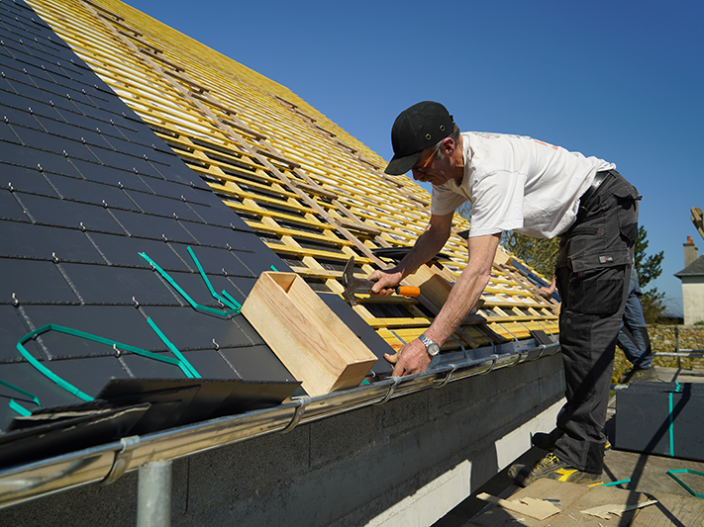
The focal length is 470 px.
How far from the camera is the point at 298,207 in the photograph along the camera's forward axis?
344cm

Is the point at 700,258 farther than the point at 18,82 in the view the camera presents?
Yes

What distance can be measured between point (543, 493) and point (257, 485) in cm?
178

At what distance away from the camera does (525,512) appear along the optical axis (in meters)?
2.42

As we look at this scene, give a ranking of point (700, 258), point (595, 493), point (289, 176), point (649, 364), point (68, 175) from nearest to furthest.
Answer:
point (68, 175)
point (595, 493)
point (289, 176)
point (649, 364)
point (700, 258)

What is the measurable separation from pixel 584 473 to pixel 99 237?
3.01 metres

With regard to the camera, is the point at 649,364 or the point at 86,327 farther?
the point at 649,364

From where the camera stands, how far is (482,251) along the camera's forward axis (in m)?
2.19

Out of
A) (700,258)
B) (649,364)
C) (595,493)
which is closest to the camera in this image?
(595,493)

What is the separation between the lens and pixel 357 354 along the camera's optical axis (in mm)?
1752

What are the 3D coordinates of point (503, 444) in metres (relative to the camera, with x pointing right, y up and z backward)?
(1.28, -1.53, -3.99)

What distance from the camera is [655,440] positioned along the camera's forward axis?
152 inches

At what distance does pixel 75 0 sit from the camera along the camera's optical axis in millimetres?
6203

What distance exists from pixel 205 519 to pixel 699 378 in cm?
795

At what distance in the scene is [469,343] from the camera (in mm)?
3008

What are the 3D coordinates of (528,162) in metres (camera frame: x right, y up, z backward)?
(0.92, 0.53, -2.48)

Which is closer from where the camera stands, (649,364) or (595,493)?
(595,493)

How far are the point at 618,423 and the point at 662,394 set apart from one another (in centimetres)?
42

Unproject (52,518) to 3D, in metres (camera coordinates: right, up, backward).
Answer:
(-0.74, -0.63, -1.13)

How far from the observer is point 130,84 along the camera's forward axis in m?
3.89

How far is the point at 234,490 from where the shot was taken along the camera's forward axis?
63.3 inches

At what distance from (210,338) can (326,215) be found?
1.97 m

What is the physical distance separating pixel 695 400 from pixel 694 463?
0.48 m
